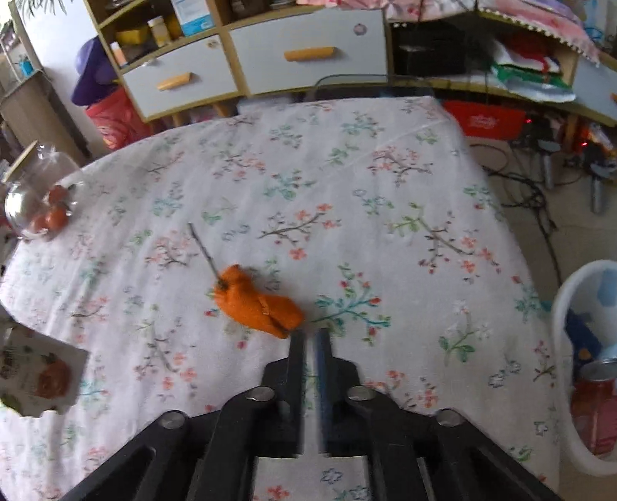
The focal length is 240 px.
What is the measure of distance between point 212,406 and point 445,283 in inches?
6.52

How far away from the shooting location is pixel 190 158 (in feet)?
1.002

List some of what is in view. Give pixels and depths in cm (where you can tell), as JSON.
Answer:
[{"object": "red can", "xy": [596, 405]}, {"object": "white trash bin", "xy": [571, 320]}, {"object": "orange peel", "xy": [257, 303], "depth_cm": 15.9}]

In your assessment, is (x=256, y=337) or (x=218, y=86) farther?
(x=218, y=86)

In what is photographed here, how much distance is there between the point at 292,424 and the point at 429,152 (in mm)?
227

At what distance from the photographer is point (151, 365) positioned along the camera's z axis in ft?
0.547

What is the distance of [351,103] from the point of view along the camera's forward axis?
26.4cm

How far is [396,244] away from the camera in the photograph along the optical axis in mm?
177

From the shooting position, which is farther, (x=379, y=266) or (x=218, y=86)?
(x=218, y=86)

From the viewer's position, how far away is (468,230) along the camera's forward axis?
0.164 m

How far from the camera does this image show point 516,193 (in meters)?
0.514

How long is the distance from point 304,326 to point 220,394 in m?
0.070

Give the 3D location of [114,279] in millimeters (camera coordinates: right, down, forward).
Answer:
(-192, 23, 220)

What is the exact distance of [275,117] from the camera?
28.7 cm

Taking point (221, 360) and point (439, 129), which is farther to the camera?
point (439, 129)

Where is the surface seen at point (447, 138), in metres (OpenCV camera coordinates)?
(0.131, -0.111, 0.214)

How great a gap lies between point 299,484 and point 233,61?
781 mm

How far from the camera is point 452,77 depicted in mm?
486
